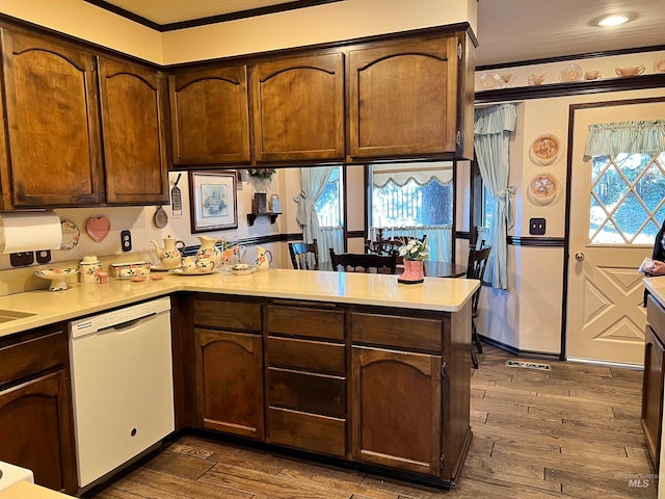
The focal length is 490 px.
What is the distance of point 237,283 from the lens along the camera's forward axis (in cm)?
280

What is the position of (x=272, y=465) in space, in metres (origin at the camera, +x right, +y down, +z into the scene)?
(-0.32, 1.14, 2.60)

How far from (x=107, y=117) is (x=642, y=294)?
4.08 metres

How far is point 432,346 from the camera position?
2240 mm

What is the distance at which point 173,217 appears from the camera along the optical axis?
11.9 ft

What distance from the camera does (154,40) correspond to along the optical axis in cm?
308

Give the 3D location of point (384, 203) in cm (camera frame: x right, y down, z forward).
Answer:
(59, -52, 554)

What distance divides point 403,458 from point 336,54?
7.00 ft

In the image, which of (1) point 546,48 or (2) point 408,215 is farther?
(2) point 408,215

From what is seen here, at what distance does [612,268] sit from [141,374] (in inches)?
142

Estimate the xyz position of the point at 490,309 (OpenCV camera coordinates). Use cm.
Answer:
(149, 56, 461)

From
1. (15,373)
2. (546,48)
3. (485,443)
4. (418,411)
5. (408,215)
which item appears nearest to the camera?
(15,373)

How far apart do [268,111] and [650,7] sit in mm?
2346

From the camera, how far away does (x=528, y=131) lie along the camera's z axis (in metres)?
4.11

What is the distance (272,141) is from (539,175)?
241cm

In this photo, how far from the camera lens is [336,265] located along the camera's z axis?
384 cm

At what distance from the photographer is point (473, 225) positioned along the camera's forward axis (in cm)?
482

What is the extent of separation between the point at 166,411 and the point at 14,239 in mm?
1175

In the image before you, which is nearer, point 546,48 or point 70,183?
point 70,183

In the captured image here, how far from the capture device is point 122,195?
2852 millimetres

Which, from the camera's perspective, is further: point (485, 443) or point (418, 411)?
point (485, 443)

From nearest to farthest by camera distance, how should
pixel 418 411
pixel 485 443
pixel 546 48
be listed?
pixel 418 411 < pixel 485 443 < pixel 546 48

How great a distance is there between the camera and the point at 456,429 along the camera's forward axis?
241 centimetres
